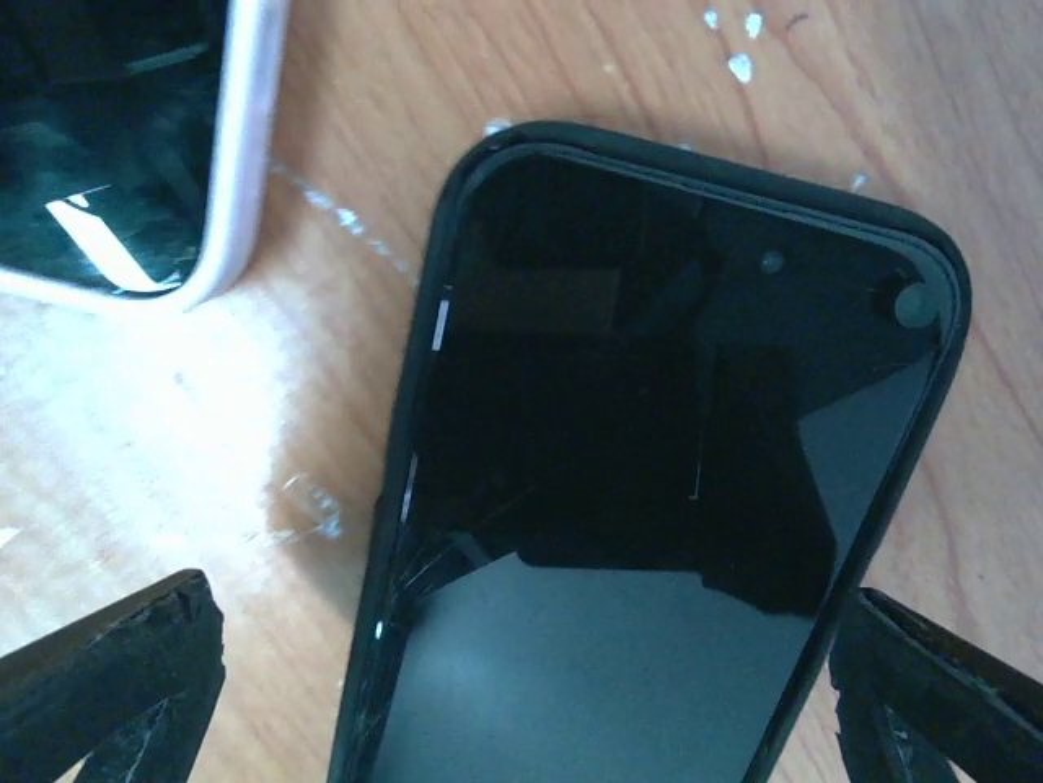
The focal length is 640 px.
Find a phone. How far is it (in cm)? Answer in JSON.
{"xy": [678, 367], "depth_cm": 9.2}
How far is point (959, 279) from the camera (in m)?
0.088
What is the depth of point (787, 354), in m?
0.091
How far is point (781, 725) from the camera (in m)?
0.111
